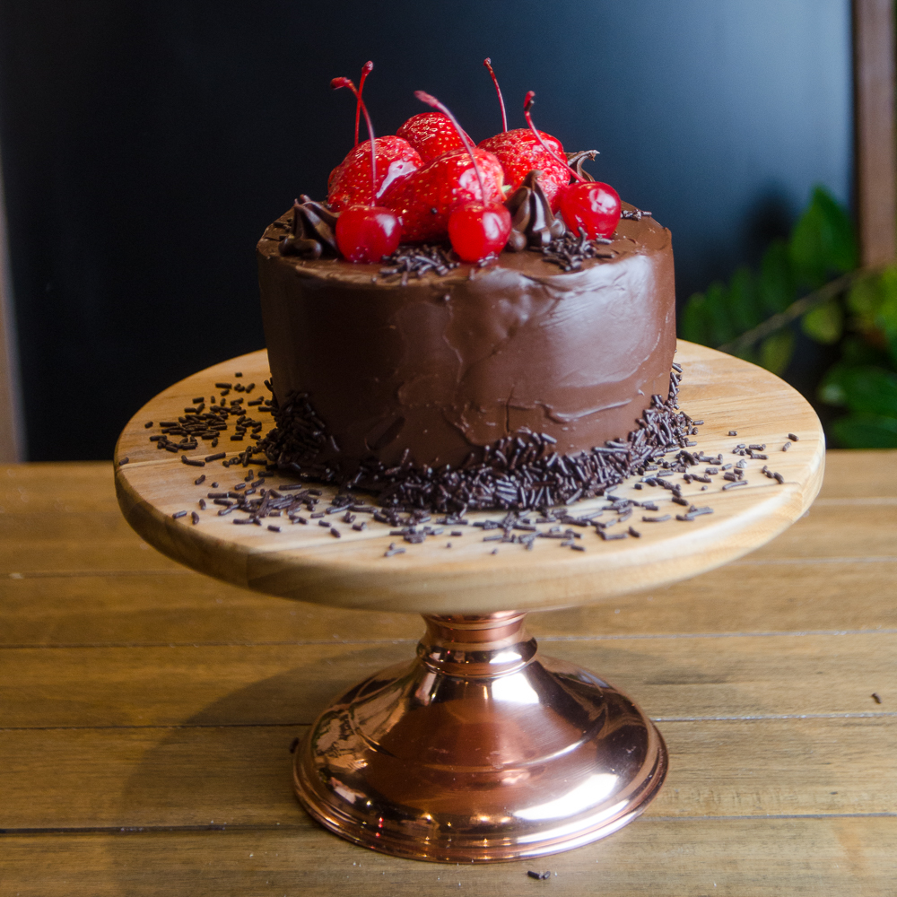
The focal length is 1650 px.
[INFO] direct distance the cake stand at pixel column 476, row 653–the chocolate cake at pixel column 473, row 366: 13.9 cm
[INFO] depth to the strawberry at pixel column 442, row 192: 58.1 cm
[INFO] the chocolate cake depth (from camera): 56.5 cm
